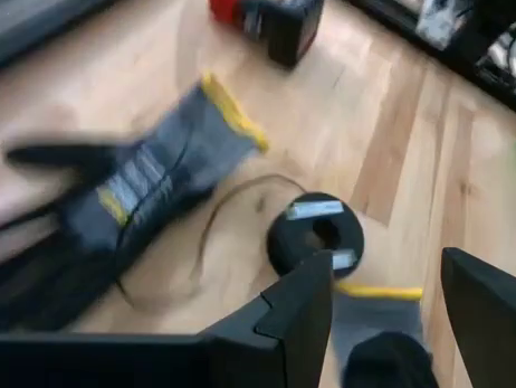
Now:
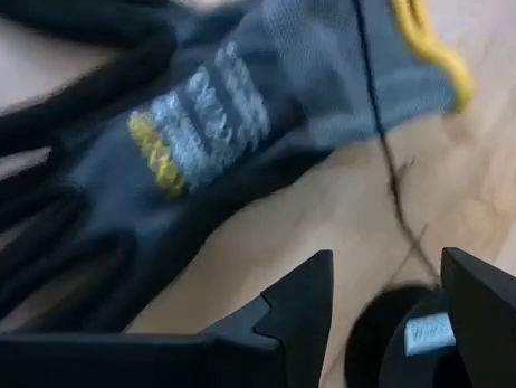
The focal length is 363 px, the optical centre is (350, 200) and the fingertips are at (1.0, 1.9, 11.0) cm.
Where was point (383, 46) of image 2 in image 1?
[221, 131]
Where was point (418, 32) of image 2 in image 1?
[236, 119]
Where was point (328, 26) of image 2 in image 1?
[192, 130]
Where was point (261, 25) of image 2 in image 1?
[157, 139]
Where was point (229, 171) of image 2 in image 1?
[155, 211]
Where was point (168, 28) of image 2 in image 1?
[112, 158]
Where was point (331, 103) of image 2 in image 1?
[201, 164]
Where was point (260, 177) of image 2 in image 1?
[171, 211]
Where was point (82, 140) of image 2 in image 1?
[73, 208]
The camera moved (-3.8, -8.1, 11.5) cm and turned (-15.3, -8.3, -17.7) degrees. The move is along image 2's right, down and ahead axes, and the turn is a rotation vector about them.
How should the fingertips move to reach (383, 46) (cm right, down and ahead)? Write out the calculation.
In image 1: (221, 131)
Lens distortion: small
With the camera's turn undone = (221, 131) rotated by (15.3, 8.3, 17.7) degrees = (311, -3)
Parallax in x = 311 - 383 = -72 px
Pixels from centre = 311 - 350 = -39 px
Depth = (focal length × move right - pixels from centre × move ahead) / parallax = (363 × (-3.8) - (-39) × 11.5) / (-72) = (-1379.4 - (-448.5)) / (-72) = -930.9 / (-72) = 12.9 cm
Right of the camera = (x - centre x) × depth / focal length = (383 - 350) × 12.9 / 363 = 1.2 cm
Down from the camera = (y - centre y) × depth / focal length = (46 - 200) × 12.9 / 363 = -5.5 cm
Offset = (right, down, depth) - fingertips = (1.2, -5.5, 12.9) - (1.0, 1.9, 11.0) = (0.2, -7.4, 1.9) cm
Would the fingertips close on that exact spot? no
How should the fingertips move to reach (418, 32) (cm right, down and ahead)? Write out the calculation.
In image 1: (236, 119)
Lens distortion: small
With the camera's turn undone = (236, 119) rotated by (15.3, 8.3, 17.7) degrees = (329, -13)
Parallax in x = 329 - 418 = -89 px
Pixels from centre = 329 - 350 = -21 px
Depth = (focal length × move right - pixels from centre × move ahead) / parallax = (363 × (-3.8) - (-21) × 11.5) / (-89) = (-1379.4 - (-241.5)) / (-89) = -1137.9 / (-89) = 12.8 cm
Right of the camera = (x - centre x) × depth / focal length = (418 - 350) × 12.8 / 363 = 2.4 cm
Down from the camera = (y - centre y) × depth / focal length = (32 - 200) × 12.8 / 363 = -5.9 cm
Offset = (right, down, depth) - fingertips = (2.4, -5.9, 12.8) - (1.0, 1.9, 11.0) = (1.4, -7.8, 1.8) cm
Would the fingertips close on that exact spot? no
